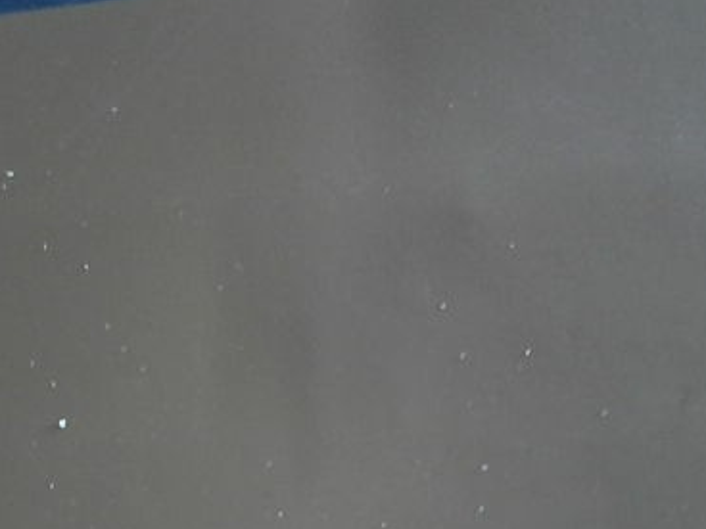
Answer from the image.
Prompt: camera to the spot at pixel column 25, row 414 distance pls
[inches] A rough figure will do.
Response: 12 inches

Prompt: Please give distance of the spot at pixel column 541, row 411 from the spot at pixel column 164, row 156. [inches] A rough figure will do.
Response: 6 inches

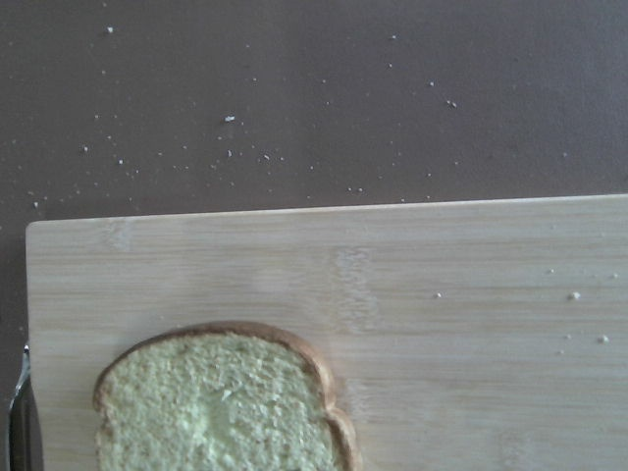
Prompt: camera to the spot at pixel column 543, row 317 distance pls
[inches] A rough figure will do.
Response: 7 inches

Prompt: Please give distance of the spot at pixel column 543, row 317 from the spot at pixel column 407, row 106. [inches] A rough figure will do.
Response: 4 inches

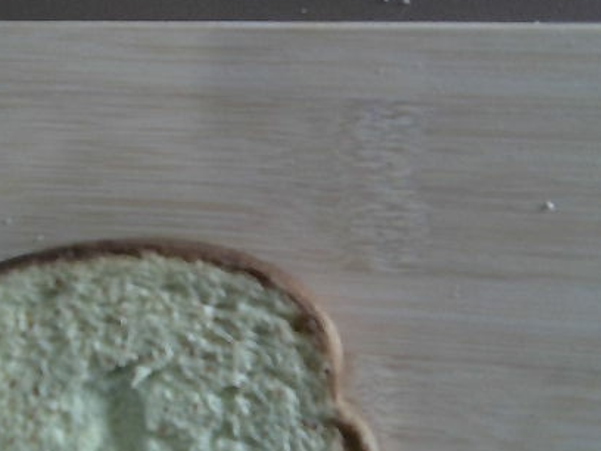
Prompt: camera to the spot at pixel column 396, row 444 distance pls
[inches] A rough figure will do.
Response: 6 inches

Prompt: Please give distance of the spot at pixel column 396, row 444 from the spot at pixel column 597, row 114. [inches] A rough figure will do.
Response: 3 inches

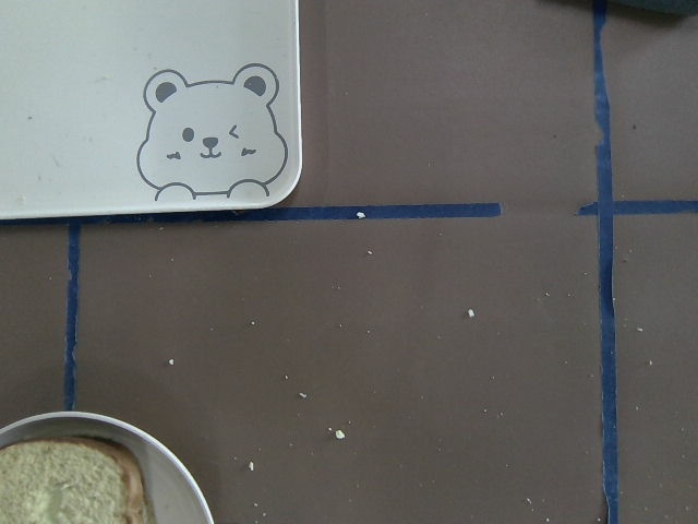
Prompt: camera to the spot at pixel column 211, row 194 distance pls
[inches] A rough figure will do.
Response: 15 inches

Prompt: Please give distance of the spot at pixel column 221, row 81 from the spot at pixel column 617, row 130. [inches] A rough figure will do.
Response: 12 inches

